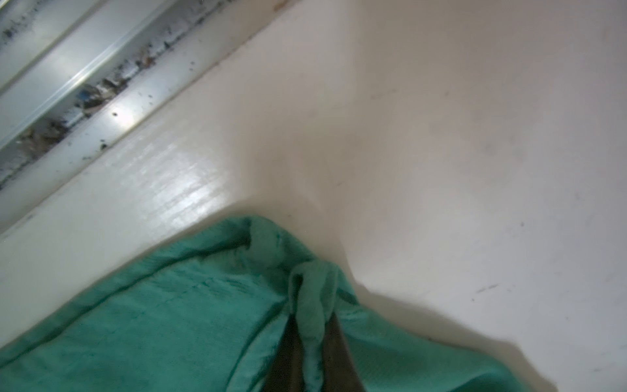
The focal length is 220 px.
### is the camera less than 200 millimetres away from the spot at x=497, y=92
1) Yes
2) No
1) Yes

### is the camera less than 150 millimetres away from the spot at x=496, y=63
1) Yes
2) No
1) Yes

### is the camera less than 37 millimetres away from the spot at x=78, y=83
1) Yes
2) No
2) No

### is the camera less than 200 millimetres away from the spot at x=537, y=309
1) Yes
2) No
1) Yes

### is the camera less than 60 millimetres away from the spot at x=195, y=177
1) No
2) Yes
1) No

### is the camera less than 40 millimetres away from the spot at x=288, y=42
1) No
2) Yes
1) No

